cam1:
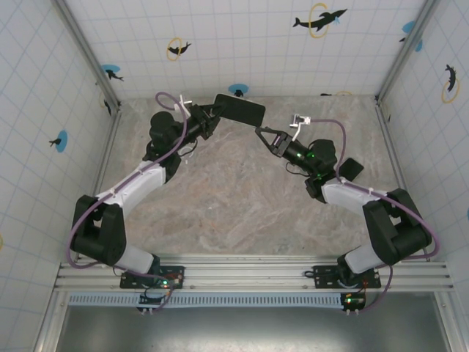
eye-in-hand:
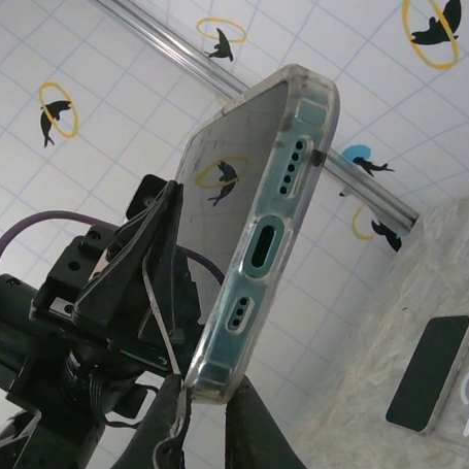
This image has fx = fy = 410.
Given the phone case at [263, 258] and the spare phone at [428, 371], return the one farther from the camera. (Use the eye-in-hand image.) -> The spare phone
